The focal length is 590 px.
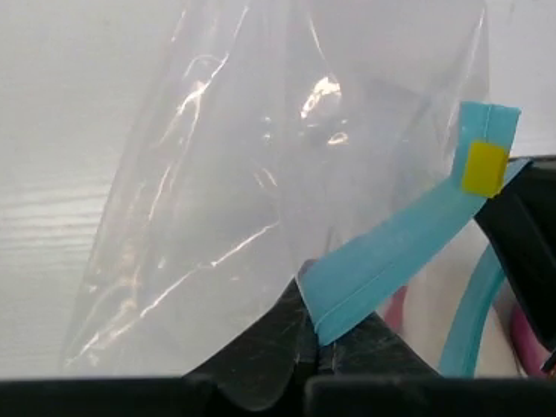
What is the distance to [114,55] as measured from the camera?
1.115 ft

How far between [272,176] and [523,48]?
0.568ft

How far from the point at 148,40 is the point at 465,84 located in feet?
0.611

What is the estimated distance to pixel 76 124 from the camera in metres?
0.339

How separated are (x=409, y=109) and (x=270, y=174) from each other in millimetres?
91

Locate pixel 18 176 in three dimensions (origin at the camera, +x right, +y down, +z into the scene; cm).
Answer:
(-14.1, -1.8, 33.9)

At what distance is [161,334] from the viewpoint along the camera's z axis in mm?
333

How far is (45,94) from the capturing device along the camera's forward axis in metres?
0.339

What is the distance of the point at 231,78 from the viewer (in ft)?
1.114

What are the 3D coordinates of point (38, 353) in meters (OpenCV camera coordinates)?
(-0.131, 0.080, 0.339)

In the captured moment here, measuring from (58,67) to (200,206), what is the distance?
109 mm

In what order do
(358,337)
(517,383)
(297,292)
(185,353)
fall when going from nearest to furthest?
1. (517,383)
2. (358,337)
3. (297,292)
4. (185,353)

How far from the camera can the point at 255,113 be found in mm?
340

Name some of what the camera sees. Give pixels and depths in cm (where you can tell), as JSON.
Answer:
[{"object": "clear zip-top bag", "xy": [304, 128]}, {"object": "yellow slider", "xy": [482, 167], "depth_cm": 15.5}]

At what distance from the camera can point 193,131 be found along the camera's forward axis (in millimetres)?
337

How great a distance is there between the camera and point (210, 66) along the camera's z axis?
0.339 m

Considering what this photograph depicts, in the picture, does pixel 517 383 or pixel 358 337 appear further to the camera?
pixel 358 337
